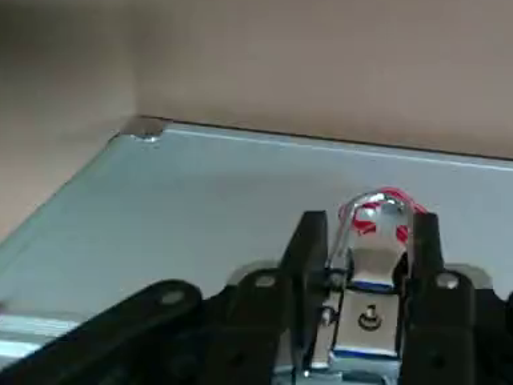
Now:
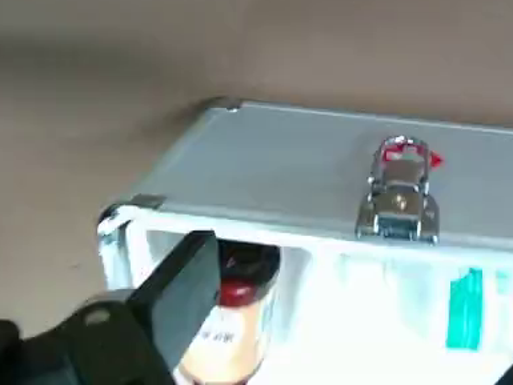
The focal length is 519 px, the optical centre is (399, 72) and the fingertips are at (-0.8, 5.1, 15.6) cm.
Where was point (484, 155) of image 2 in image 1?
[489, 208]
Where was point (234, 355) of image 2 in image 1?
out of view
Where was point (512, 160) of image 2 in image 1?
out of view
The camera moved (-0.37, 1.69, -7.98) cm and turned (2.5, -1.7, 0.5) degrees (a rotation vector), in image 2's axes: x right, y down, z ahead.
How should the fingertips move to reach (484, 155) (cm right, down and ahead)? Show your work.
Same point in image 1: (489, 208)
Lens distortion: small
Without the rotation = (489, 208) rotated by (-2.5, 1.7, -0.5) degrees = (507, 232)
Shift in y = 232 - 155 = 77 px
Pixels from centre = 232 - 72 = 160 px
Depth = (focal length · move down - pixels from centre · move ahead) / shift = (519 · 1.69 - 160 · (-7.98)) / 77 = (877.11 - (-1276.8)) / 77 = 2153.91 / 77 = 28.0 cm
Right of the camera = (x - centre x) · depth / focal length = (484 - 399) · 28.0 / 519 = 4.6 cm
Down from the camera = (y - centre y) · depth / focal length = (155 - 72) · 28.0 / 519 = 4.5 cm
Offset = (right, down, depth) - fingertips = (4.6, 4.5, 28.0) - (-0.8, 5.1, 15.6) = (5.4, -0.6, 12.4) cm
If I closed now, would that point be between the fingertips? no
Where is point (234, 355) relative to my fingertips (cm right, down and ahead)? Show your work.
Same point in image 1: out of view, so can't triangulate
Depth by eye ≈ 23.3 cm
Right of the camera = (x - centre x) · depth / focal length = (234 - 399) · 23.3 / 519 = -7.4 cm
Down from the camera = (y - centre y) · depth / focal length = (355 - 72) · 23.3 / 519 = 12.7 cm
Offset = (right, down, depth) - fingertips = (-7.4, 12.7, 23.3) - (-0.8, 5.1, 15.6) = (-6.6, 7.6, 7.7) cm
If I closed now, would that point be between the fingertips? no
